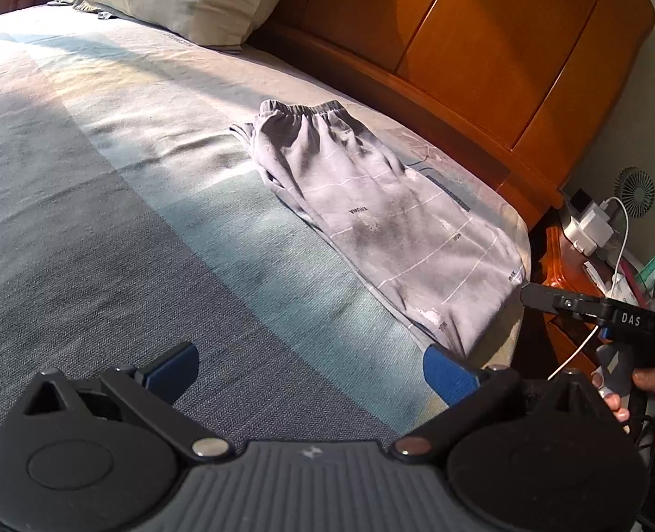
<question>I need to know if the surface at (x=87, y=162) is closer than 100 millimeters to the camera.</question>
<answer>No.</answer>
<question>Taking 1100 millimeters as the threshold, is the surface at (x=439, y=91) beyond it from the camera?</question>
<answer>No.</answer>
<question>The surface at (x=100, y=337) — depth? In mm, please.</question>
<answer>About 152 millimeters.</answer>
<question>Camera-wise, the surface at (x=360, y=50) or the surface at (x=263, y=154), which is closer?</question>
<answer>The surface at (x=263, y=154).</answer>
